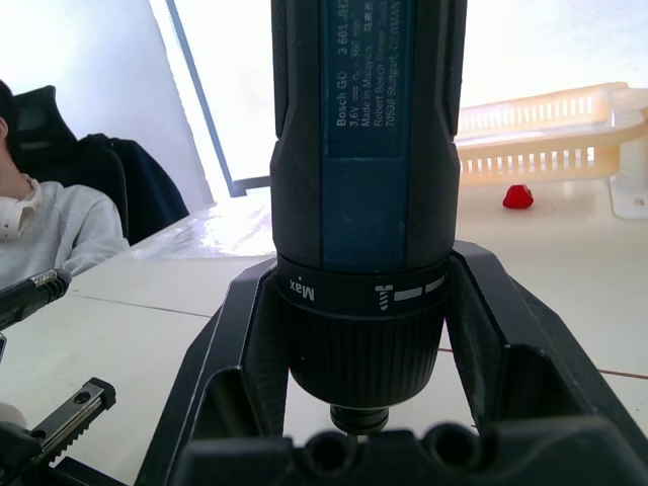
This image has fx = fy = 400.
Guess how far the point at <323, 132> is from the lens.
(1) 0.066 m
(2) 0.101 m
(1) 0.066 m
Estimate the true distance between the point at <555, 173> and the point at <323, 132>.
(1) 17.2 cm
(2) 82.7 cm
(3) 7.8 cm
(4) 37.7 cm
(4) 37.7 cm
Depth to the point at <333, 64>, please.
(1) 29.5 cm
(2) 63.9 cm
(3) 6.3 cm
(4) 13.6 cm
(3) 6.3 cm
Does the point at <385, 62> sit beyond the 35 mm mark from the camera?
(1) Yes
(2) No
(1) Yes
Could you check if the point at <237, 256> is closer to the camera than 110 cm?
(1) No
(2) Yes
(2) Yes
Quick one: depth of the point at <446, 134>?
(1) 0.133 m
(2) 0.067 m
(2) 0.067 m
